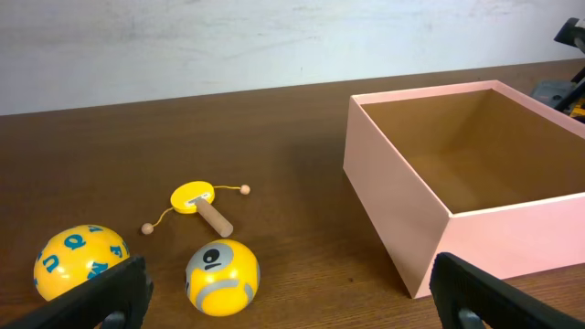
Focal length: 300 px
In the direction the gripper is pointing, how far off is the yellow ball @ (86, 249)? 10.1 cm
Sideways, where's the yellow ball @ (86, 249) compared to the fingertips? 15.7 cm to the left
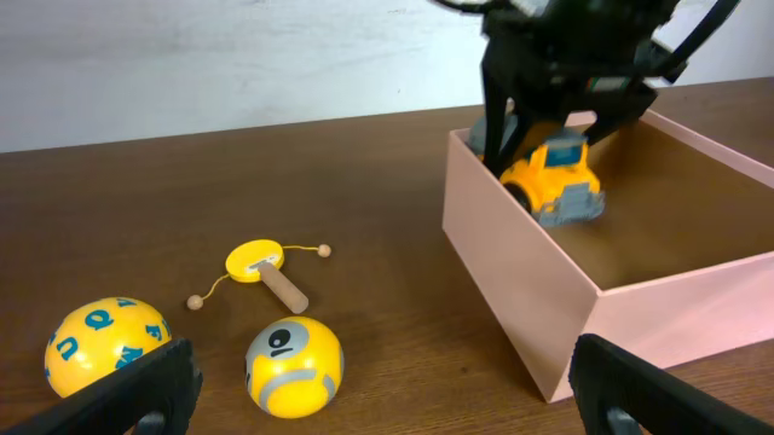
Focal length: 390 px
In the direction the gripper is pointing, how far off is the toy vehicle @ (549, 180)? 17.0 cm
Sideways, where's the toy vehicle @ (549, 180) compared to the fingertips? 10.5 cm to the right
